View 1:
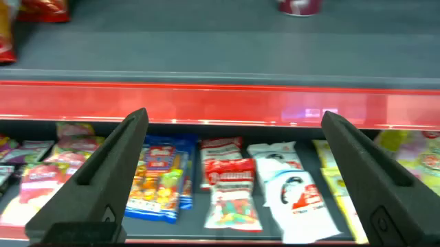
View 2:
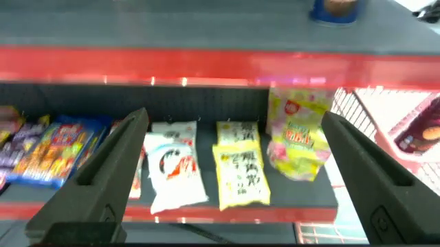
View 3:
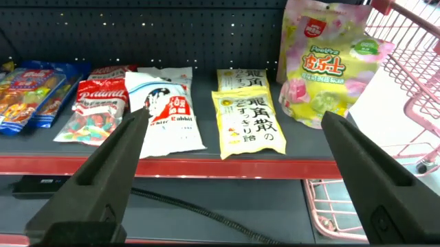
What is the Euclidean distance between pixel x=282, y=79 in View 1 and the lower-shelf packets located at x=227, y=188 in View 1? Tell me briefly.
The distance is about 33.4 cm.
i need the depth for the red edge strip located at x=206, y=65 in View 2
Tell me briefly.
I'd estimate 23.8 cm.
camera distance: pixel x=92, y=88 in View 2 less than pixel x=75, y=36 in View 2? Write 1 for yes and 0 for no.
0
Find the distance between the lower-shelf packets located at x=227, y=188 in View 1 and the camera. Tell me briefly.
It's 47.6 cm away.
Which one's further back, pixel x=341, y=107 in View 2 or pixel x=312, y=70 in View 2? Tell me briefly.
pixel x=341, y=107 in View 2
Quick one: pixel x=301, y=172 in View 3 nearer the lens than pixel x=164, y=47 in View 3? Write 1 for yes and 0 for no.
1
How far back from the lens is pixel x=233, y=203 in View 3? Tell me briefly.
Its depth is about 63.9 cm.
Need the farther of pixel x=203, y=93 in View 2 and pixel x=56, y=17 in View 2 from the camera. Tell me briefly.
Looks like pixel x=203, y=93 in View 2.
